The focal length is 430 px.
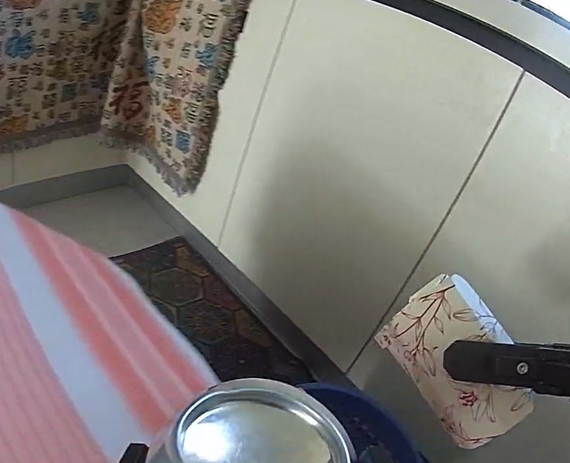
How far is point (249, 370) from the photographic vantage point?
0.83 metres

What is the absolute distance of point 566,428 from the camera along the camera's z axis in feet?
1.56

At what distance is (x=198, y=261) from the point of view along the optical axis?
106.9cm

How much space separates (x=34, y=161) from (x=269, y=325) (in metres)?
0.73

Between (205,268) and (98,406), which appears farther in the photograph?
(205,268)

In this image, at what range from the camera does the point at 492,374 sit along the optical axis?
16.6 centimetres

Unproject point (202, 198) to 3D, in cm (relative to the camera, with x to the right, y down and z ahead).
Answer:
(-18.8, -8.1, 97.0)

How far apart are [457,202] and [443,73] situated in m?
0.19

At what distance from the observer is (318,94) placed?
69.7 cm

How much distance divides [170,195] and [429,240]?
68.2 cm

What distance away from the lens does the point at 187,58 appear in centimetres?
83.3

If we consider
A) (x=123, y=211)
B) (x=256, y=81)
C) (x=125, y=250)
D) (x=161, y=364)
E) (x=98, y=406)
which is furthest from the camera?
(x=123, y=211)

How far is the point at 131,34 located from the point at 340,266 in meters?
0.70

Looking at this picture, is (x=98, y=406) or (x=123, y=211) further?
(x=123, y=211)

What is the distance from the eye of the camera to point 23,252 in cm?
26.3

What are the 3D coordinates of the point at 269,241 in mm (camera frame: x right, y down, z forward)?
(-30, 20, 848)

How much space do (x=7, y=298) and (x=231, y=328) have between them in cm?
70.8

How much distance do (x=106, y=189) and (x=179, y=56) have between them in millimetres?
530

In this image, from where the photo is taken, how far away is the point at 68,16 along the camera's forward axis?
2.552 feet

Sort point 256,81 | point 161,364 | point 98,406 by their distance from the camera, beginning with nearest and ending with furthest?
1. point 98,406
2. point 161,364
3. point 256,81

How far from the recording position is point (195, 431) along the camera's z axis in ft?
0.31

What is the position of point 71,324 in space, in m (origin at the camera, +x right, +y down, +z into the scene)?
(-0.130, 0.052, 0.228)
